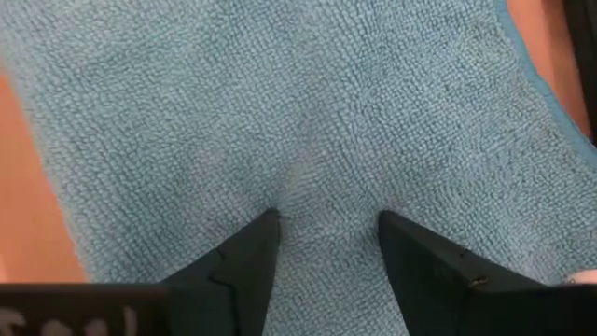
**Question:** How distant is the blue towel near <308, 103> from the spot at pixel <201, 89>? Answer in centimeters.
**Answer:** ~3.8 cm

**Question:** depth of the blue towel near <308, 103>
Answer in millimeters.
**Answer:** ~107 mm

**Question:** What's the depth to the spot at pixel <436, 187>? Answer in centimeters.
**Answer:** ~10.9 cm

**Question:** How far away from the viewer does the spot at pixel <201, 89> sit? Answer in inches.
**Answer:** ~4.2 in

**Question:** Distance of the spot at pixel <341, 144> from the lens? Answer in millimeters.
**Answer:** ~107 mm

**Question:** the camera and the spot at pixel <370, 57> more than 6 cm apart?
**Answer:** yes

